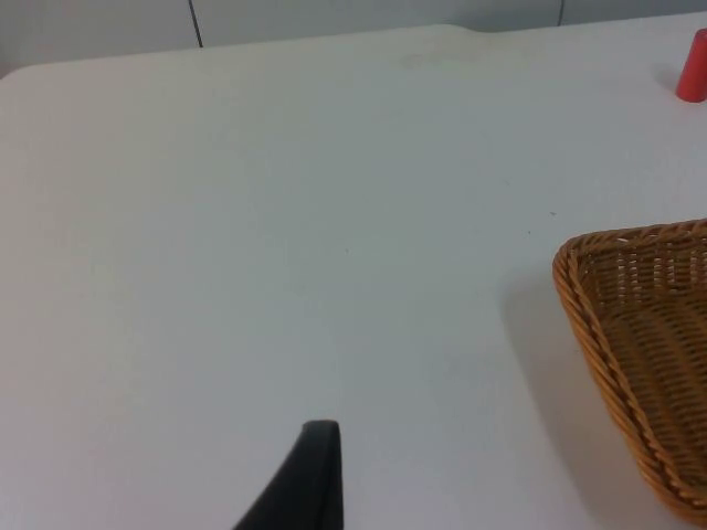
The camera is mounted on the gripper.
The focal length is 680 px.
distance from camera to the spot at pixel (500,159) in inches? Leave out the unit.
24.0

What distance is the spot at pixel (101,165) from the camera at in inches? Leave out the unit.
24.7

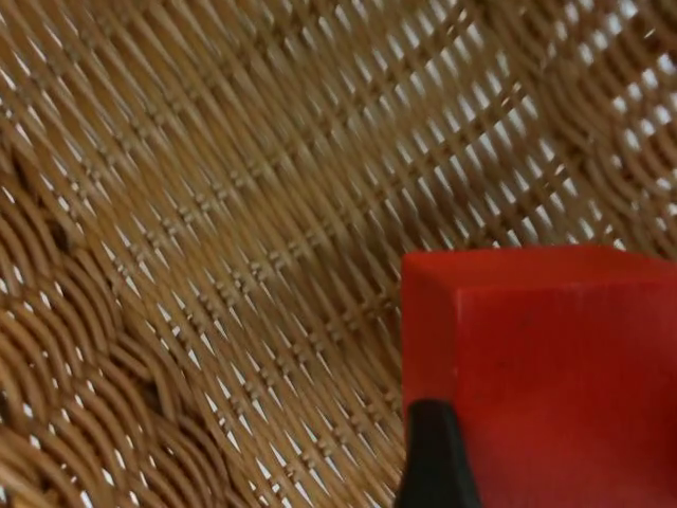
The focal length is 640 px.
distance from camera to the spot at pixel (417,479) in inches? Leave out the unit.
3.4

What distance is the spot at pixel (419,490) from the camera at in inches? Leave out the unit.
3.3

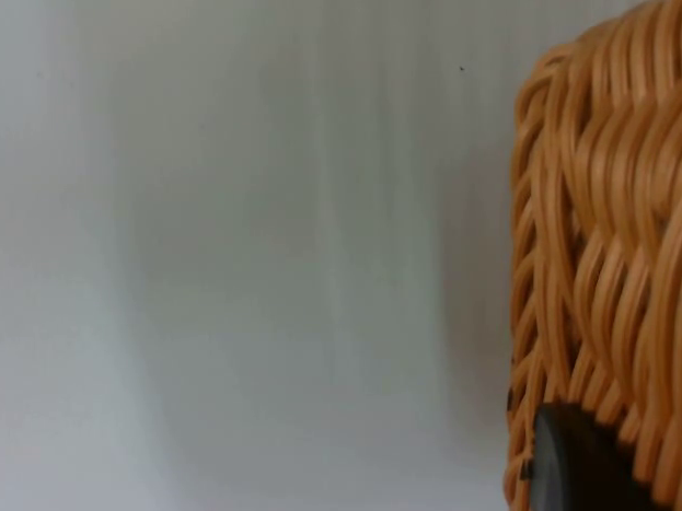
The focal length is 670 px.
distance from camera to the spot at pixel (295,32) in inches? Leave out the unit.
6.9

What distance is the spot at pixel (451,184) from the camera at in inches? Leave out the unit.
8.2

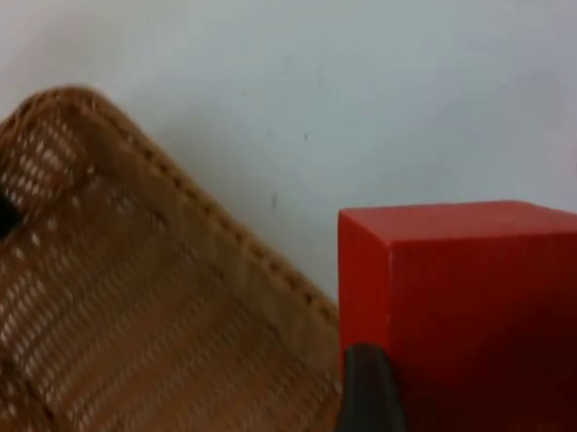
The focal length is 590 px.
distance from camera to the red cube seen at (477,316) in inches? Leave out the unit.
4.2

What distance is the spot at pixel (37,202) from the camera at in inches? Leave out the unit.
16.8

